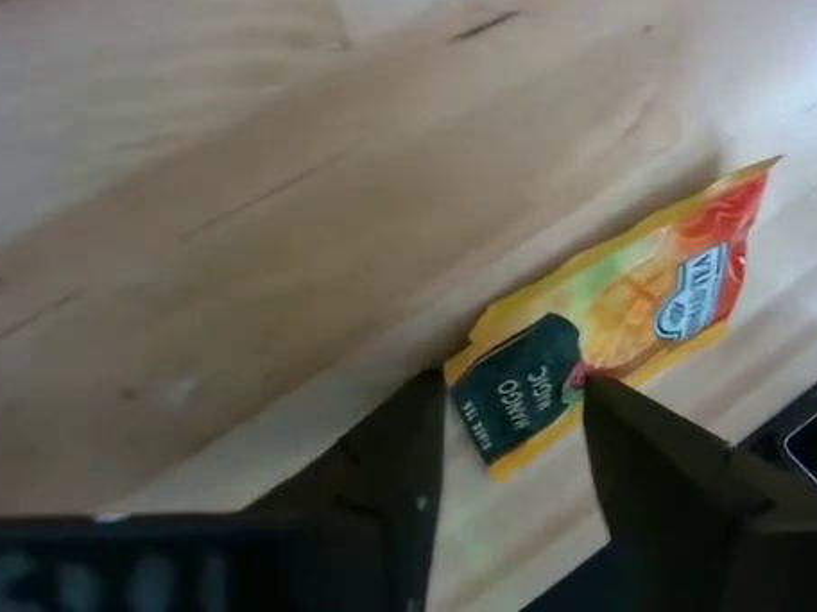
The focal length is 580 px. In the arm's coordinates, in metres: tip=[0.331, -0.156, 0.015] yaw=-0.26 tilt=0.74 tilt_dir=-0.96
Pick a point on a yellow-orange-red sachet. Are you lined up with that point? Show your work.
Yellow-orange-red sachet: at (622, 312)
Going straight down, the gripper lands at: (505, 382)
Error right in the image ≈ 0.026 m
Error up in the image ≈ 0.006 m
Image right, in the arm's axes = (cos(yaw), sin(yaw)) = (cos(-0.26), sin(-0.26)) = (0.966, -0.257)
Image up, in the arm's axes = (-sin(yaw), cos(yaw)) = (0.257, 0.966)
Move = error right × image right + error up × image up = 0.026 × (0.966, -0.257) + 0.006 × (0.257, 0.966) = (0.027, -0.001) m
Target = tip + move = (0.331, -0.156) + (0.027, -0.001) = (0.358, -0.157) m
Length of the move = √(0.027² + (-0.001)²) = 0.027 m
Lined up (within 0.02 m)? 0.027 ≥ 0.02, so no
